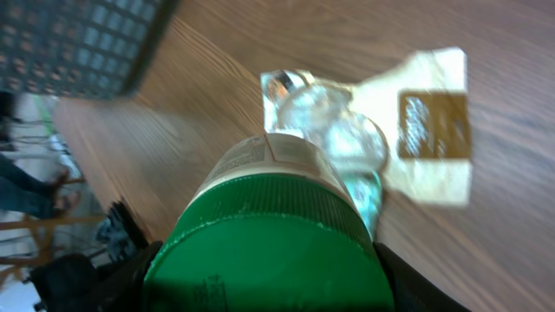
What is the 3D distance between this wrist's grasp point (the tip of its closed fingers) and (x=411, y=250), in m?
0.258

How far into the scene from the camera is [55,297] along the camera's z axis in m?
0.335

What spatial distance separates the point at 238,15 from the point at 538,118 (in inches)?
15.54

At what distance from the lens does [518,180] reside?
25.6 centimetres

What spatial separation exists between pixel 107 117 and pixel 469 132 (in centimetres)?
66.1

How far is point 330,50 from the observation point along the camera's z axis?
14.03 inches

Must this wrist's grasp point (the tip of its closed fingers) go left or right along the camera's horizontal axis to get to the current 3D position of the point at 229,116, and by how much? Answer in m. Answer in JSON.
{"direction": "left", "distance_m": 0.070}

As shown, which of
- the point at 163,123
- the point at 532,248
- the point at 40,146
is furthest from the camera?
the point at 40,146

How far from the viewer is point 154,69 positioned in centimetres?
53.8

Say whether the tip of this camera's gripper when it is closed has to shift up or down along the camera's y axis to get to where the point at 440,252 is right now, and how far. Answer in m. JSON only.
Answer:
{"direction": "down", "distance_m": 0.065}

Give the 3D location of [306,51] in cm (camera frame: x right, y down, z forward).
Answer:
(4.2, -13.7, 37.4)

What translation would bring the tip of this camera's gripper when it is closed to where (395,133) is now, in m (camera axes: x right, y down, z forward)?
(0.119, -0.055, 0.183)

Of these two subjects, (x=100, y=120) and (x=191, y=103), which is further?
(x=100, y=120)

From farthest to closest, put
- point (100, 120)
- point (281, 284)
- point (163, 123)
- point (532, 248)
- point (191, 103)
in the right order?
point (100, 120)
point (163, 123)
point (191, 103)
point (532, 248)
point (281, 284)

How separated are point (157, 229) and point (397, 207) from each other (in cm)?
41.1

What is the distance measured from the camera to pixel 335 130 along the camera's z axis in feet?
1.022

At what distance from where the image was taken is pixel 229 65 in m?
0.441

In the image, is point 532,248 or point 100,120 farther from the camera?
point 100,120

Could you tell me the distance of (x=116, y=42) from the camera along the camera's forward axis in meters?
0.463

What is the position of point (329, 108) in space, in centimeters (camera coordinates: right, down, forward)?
(6.0, -5.1, 31.0)

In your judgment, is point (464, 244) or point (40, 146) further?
point (40, 146)

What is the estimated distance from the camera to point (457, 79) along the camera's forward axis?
0.275 m

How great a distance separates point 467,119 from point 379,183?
0.104 m

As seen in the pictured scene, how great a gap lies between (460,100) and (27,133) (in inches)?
134.26

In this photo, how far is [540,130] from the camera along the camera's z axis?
0.250 m

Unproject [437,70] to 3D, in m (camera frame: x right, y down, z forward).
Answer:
(0.162, -0.084, 0.279)

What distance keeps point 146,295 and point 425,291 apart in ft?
0.207
